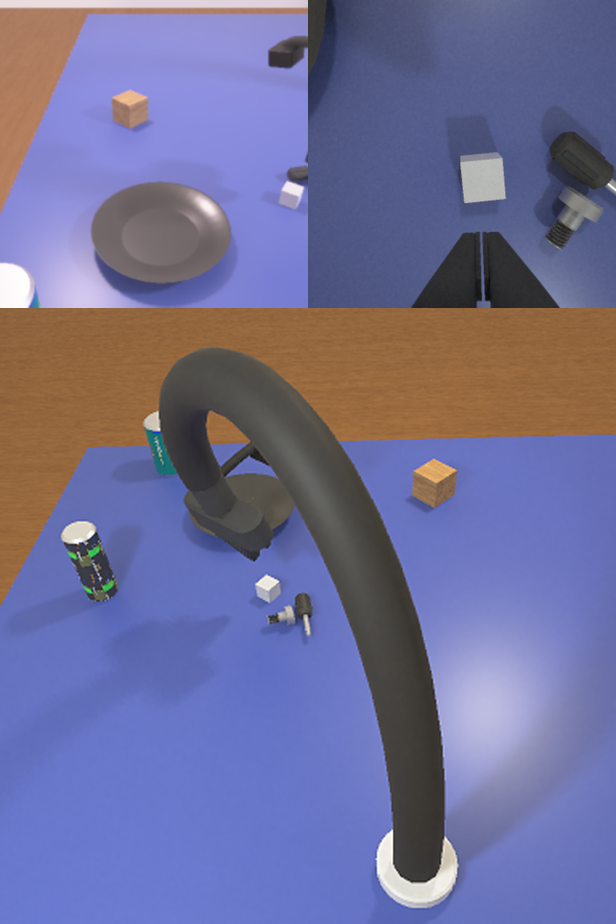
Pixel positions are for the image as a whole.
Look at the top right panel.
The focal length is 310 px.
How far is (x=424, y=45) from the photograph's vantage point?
0.713 ft

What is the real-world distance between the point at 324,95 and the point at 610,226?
233mm

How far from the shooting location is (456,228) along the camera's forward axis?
0.237m

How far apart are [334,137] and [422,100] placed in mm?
68

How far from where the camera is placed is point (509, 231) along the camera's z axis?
237 millimetres

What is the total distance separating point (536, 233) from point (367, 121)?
0.151m

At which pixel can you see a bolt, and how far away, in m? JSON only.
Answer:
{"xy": [572, 217], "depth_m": 0.212}

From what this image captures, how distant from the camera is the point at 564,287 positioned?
0.244 metres

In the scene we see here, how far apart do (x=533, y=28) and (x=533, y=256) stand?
16.9 centimetres

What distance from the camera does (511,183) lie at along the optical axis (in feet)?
0.760

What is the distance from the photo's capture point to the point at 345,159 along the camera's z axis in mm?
229

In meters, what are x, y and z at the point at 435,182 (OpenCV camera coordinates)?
(-0.019, 0.021, 0.231)

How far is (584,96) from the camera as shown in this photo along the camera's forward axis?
222 millimetres

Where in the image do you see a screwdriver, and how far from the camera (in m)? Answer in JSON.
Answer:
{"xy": [590, 167], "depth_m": 0.207}

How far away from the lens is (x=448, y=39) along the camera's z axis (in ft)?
0.711

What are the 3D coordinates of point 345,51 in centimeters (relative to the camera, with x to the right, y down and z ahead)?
(-8.0, -7.1, 21.8)

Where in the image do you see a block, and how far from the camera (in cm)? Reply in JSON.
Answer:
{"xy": [482, 177], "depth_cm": 20.3}

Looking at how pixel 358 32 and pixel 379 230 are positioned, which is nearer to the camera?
pixel 358 32
